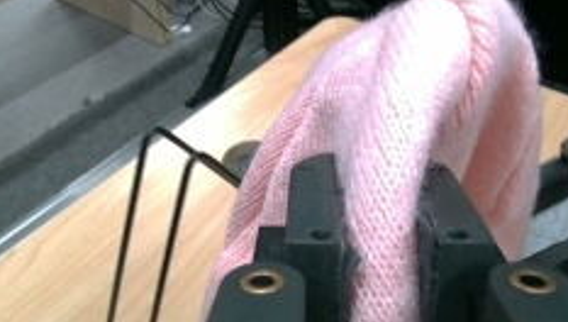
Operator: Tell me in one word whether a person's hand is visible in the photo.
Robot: No
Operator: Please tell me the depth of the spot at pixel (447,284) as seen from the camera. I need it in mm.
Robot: 78 millimeters
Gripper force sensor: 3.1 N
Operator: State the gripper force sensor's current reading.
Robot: 3.1 N
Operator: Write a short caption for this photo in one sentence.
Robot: A black gripper holds a piece of knitted fabric above a wooden table.
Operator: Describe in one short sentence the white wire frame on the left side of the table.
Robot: The wire frame on the left is black, not white, and is made of thin bent rods.
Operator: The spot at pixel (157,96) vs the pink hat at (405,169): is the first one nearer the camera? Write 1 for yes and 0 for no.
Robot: 0
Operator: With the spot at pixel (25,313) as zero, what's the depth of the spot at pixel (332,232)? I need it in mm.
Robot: -283 millimeters
